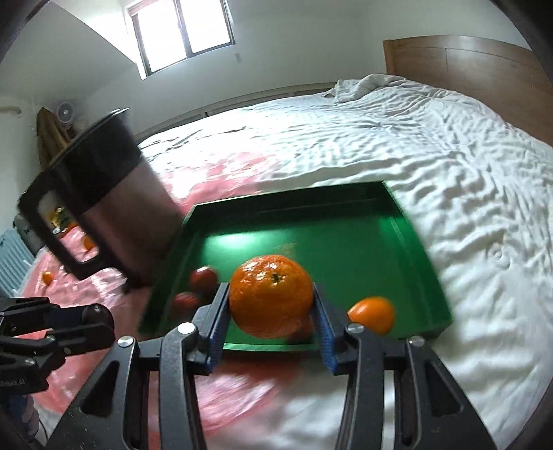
Query: Compute the depth of the smaller orange at (373, 313) in camera coordinates. I need it in inches. Return JSON.
Result: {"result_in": 5.6}
Query: How far does the camera sit from the point at (311, 227)? I need it in inches. Return JSON.
Result: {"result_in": 11.0}
Query: Given 20 in, is the point at (344, 260) nearer the camera than that? Return JSON.
Result: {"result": true}
Query: Which has the larger depth value, the large orange at (271, 294) or the point at (182, 306)? Return JSON.
Result: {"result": "point at (182, 306)"}
Query: I'm wondering how far the large orange at (271, 294) is from the smaller orange at (373, 313). I need it in inches. Return JSON.
Result: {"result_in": 4.0}
Query: In this picture, how far from the camera is the point at (368, 352)? I need it in inches. Return JSON.
Result: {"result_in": 2.4}
